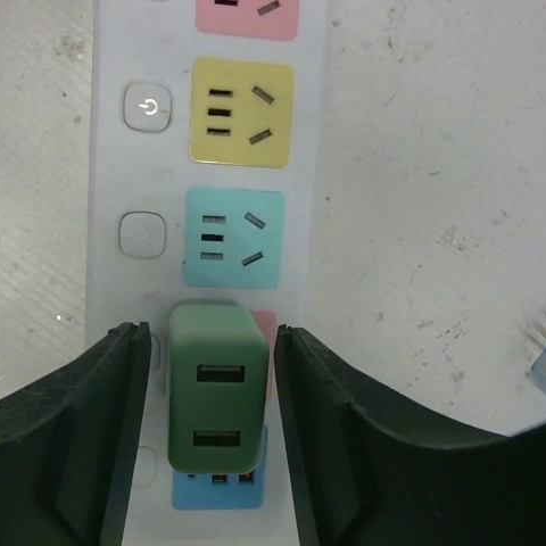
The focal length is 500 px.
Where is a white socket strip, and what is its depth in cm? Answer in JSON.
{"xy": [151, 44], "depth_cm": 16.1}
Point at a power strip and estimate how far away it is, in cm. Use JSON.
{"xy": [208, 65], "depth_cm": 16.3}
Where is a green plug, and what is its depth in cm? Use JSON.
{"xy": [218, 355], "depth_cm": 13.1}
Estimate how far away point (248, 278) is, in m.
0.18
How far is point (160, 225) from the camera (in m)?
0.17
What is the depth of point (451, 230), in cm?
21.2
